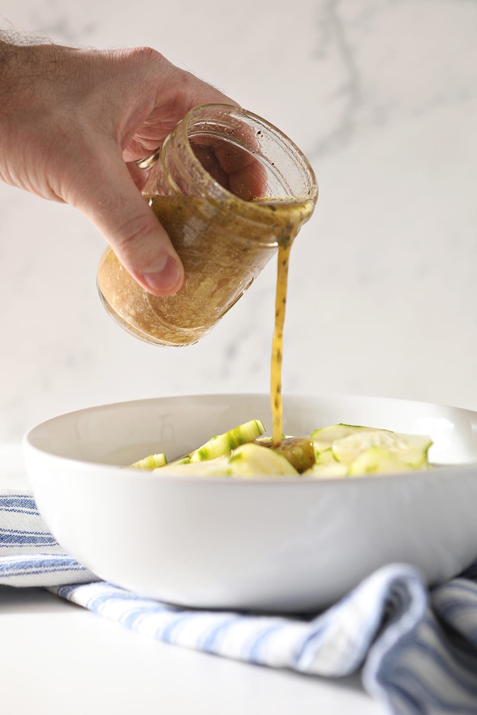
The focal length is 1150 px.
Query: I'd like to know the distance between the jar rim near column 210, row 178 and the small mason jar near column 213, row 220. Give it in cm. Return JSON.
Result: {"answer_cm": 1.7}
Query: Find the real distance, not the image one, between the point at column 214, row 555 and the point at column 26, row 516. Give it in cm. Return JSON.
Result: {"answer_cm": 16.2}
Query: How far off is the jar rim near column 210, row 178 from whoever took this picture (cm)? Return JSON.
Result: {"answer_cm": 46.1}
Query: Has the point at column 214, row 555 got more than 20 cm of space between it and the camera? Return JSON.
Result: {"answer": true}
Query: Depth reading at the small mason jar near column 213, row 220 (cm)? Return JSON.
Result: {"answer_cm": 46.4}
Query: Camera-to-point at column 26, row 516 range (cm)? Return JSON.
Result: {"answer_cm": 52.5}
